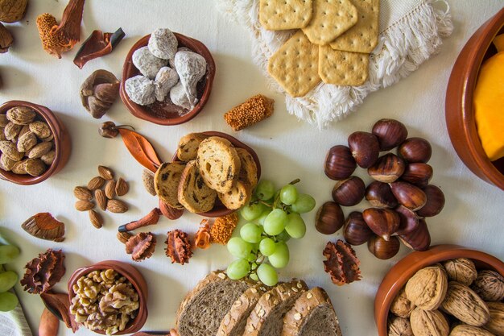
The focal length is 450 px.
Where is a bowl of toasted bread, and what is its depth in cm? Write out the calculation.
Location: (208, 175)
Opposite edges: (154, 185), (259, 163)
Size in pixels = sqrt((259 - 154)^2 + (185 - 163)^2) = 107 px
Actual size ≈ 10.1 cm
Depth = focal length * actual size / size in pixels = 450 * 10.1 / 107 = 42.5 cm
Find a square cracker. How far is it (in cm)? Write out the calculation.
Location: (295, 65)
Opposite edges: (294, 96), (299, 31)
Size in pixels = sqrt((299 - 294)^2 + (96 - 31)^2) = 65 px
Actual size ≈ 6.4 cm
Depth = focal length * actual size / size in pixels = 450 * 6.4 / 65 = 44.3 cm
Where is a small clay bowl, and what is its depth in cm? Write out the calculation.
Location: (167, 105)
Opposite edges: (130, 111), (212, 60)
Size in pixels = sqrt((212 - 130)^2 + (111 - 60)^2) = 97 px
Actual size ≈ 9.5 cm
Depth = focal length * actual size / size in pixels = 450 * 9.5 / 97 = 44.1 cm
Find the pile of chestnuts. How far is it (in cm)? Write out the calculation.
Location: (383, 193)
Opposite edges: (382, 119), (382, 258)
Size in pixels = 258 - 119 = 139 px
Actual size ≈ 13.5 cm
Depth = focal length * actual size / size in pixels = 450 * 13.5 / 139 = 43.7 cm
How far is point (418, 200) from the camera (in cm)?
42.1
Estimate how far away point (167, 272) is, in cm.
48.9
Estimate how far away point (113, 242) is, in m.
0.489
